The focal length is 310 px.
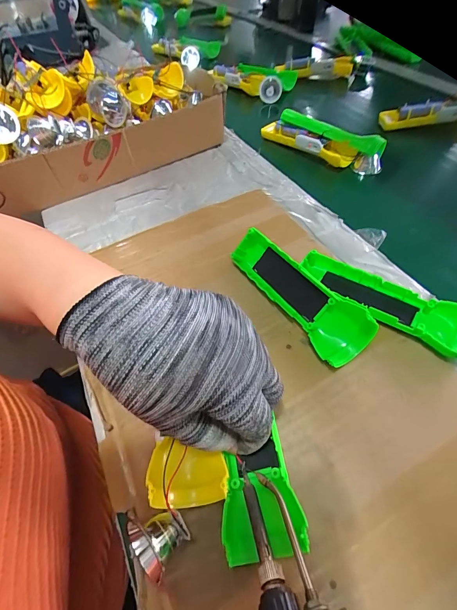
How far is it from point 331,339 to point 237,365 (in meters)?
0.136

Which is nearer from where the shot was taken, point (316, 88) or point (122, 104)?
point (122, 104)

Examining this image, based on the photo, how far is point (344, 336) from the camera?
0.268 m

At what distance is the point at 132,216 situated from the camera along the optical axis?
41.9 cm

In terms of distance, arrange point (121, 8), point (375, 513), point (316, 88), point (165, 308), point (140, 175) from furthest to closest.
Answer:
point (121, 8)
point (316, 88)
point (140, 175)
point (375, 513)
point (165, 308)

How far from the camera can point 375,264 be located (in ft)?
1.115

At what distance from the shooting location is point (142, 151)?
0.464 m

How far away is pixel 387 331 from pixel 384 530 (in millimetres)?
155

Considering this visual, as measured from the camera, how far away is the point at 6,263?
8.81 inches

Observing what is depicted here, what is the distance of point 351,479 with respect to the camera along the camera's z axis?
21.4cm

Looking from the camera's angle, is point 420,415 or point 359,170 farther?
point 359,170

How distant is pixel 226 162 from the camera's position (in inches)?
19.28

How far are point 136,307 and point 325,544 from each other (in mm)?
188

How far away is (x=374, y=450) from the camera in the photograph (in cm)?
22.4

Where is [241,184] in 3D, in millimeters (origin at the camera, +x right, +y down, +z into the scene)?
(19, -173, 444)

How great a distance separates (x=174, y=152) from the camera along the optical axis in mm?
482

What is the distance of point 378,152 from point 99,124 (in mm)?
407

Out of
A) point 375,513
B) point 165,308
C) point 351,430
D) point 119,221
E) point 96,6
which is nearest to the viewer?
point 165,308

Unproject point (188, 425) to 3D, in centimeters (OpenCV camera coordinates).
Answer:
(-2.3, 6.9, 17.7)

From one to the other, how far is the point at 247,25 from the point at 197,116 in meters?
0.870

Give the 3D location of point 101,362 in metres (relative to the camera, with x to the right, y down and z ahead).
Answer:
(-0.067, 0.030, 0.162)

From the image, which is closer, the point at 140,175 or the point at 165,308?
the point at 165,308

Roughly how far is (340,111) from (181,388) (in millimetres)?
802
